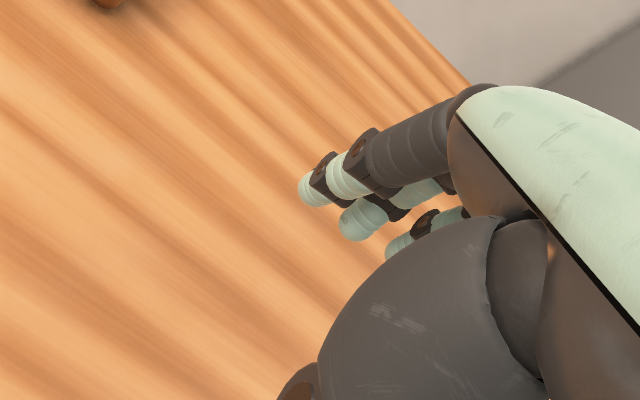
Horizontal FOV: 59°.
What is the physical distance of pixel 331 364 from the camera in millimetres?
89

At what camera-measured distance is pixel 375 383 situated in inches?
3.22

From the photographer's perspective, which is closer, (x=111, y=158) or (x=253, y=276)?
(x=111, y=158)

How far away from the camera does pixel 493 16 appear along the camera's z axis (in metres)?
1.380

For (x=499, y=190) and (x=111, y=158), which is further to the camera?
(x=111, y=158)

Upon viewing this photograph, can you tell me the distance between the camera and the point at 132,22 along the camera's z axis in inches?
17.91

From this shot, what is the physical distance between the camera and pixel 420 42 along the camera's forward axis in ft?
2.408

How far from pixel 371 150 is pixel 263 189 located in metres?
0.314

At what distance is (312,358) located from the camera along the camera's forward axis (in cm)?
42.4

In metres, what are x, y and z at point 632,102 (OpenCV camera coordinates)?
(0.607, -0.189, 1.092)

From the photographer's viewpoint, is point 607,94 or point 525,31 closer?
point 607,94

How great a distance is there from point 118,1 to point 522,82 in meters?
1.251

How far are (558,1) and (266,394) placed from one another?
1.244 metres

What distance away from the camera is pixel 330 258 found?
47.8 cm

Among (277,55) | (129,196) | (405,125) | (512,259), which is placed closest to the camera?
(512,259)

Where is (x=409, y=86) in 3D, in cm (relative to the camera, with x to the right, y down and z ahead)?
(10.7, -13.6, 67.1)

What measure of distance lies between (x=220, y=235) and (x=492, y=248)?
35.6cm

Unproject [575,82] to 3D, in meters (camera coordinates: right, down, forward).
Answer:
(0.600, -0.276, 1.320)

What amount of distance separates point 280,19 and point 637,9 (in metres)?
1.049

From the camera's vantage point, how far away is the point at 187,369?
362 mm

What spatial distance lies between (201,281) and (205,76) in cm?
18.3

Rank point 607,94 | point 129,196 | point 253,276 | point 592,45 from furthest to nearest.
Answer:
1. point 592,45
2. point 607,94
3. point 253,276
4. point 129,196

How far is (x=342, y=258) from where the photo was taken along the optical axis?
1.594 ft
